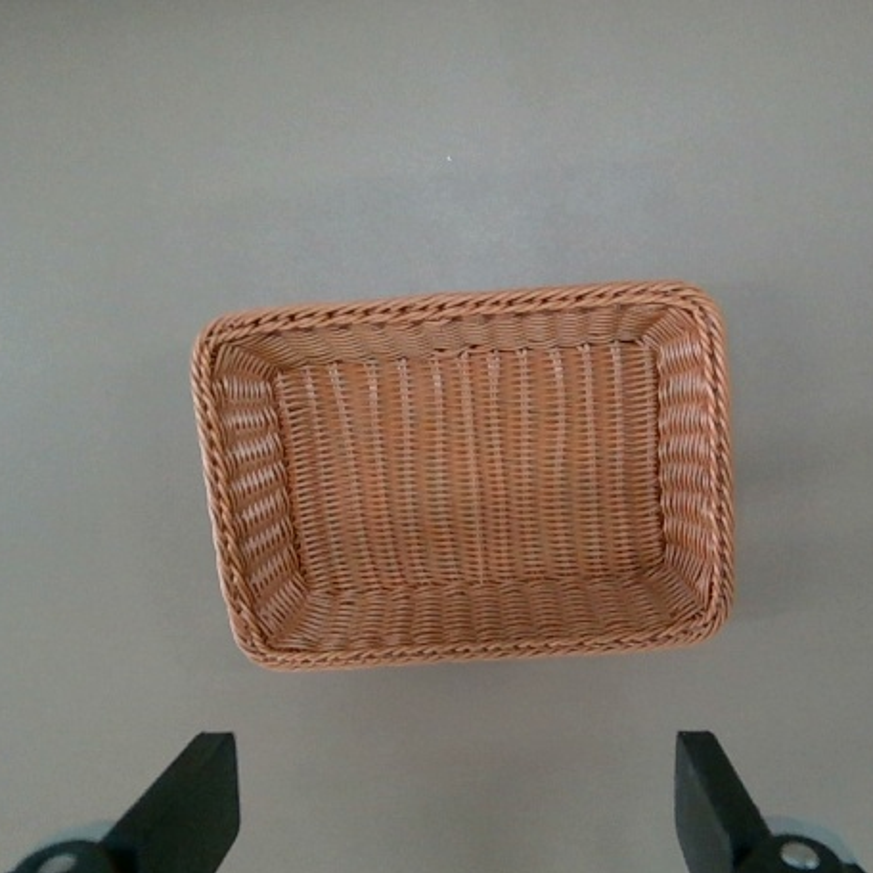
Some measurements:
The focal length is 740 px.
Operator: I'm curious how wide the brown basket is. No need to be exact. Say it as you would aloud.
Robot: two hundred forty-one millimetres
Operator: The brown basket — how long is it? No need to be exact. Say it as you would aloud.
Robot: three hundred thirty-nine millimetres
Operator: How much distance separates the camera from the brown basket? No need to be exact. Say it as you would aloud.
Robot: five hundred forty-two millimetres
